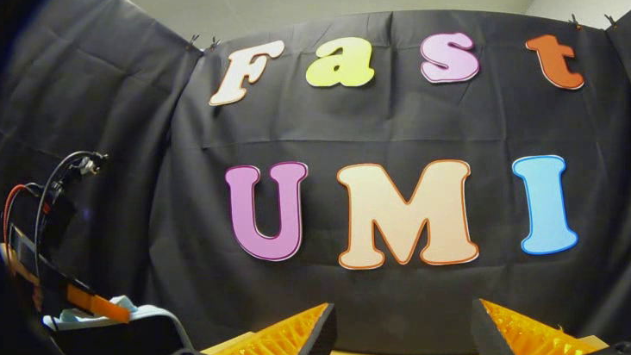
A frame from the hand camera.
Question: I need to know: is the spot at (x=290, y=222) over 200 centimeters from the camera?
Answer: Nope

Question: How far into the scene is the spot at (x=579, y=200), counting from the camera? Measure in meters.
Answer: About 0.528 meters.

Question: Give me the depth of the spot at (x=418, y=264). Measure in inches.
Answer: Estimated at 26.5 inches.

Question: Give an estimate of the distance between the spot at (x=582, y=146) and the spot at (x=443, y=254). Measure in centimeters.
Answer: That's roughly 60.7 centimeters.

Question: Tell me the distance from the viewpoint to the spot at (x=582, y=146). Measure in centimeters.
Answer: The camera is 55.5 centimeters from the spot at (x=582, y=146).

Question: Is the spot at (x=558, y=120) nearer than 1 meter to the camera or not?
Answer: Yep

